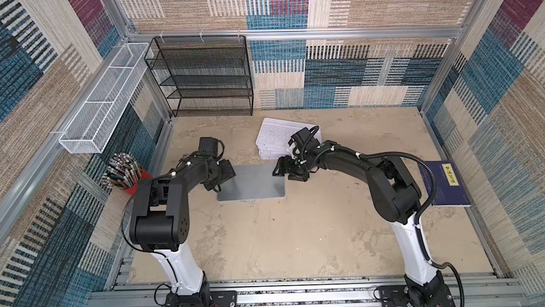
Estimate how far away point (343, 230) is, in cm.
88.5
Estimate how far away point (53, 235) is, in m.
0.656
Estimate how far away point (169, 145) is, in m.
1.137
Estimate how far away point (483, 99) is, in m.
0.894
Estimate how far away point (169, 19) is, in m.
0.923
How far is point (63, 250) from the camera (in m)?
0.687
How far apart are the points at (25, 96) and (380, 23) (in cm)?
103.2
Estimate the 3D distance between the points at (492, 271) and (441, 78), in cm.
71.9
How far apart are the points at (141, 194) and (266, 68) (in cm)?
73.3
